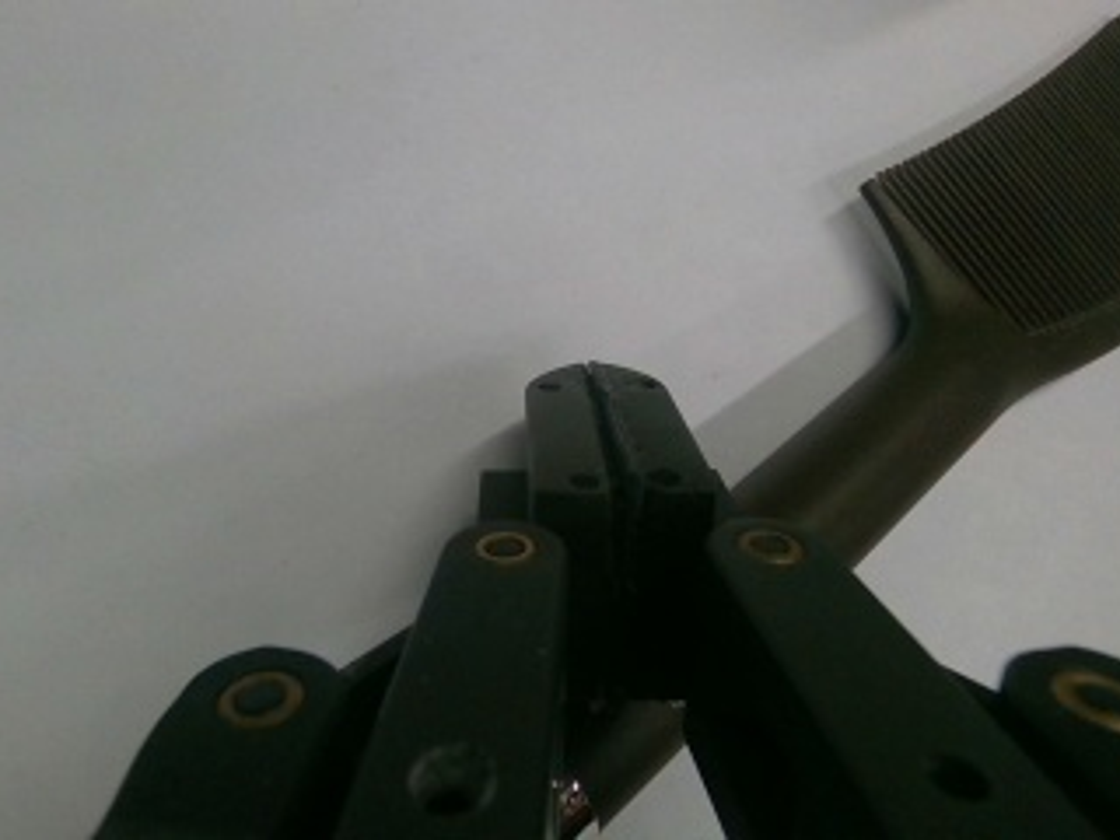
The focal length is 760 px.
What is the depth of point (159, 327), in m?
0.10
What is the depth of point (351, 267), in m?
0.11
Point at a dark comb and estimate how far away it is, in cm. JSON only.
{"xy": [1055, 218], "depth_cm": 15.2}
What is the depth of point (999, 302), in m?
0.14
